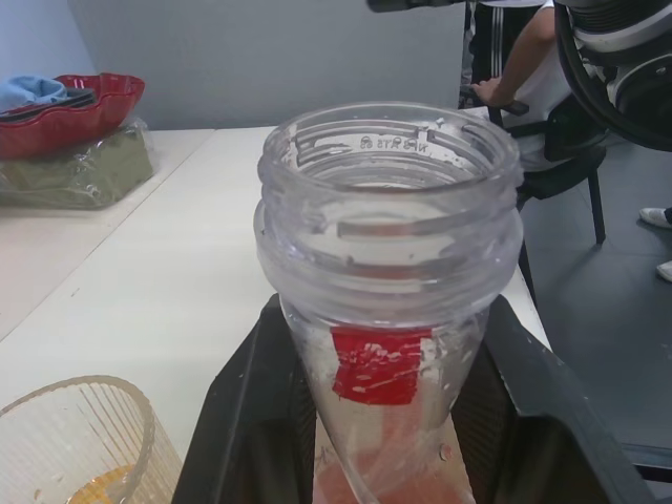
### Can you measure pixel (627, 17) to pixel (78, 401)?
[a] 48.0 centimeters
[b] 74.7 centimeters
[c] 30.8 centimeters
[c]

### What's the range from the camera to pixel (151, 198)?
[a] 26.2 centimeters
[b] 14.2 centimeters
[c] 48.1 centimeters
[c]

### If I'm looking through this camera, how far away is pixel (287, 127)?
[a] 13.0 centimeters
[b] 7.0 centimeters
[c] 3.8 centimeters
[b]

### How far does the camera sit from pixel (464, 354)?
[a] 13.1 centimeters
[b] 6.3 centimeters
[b]

### How distant is pixel (123, 225) from pixel (287, 127)?
[a] 42.2 centimeters
[b] 23.0 centimeters
[a]

### Is the camera more than 4 centimeters away from pixel (225, 404)?
[a] Yes
[b] No
[a]

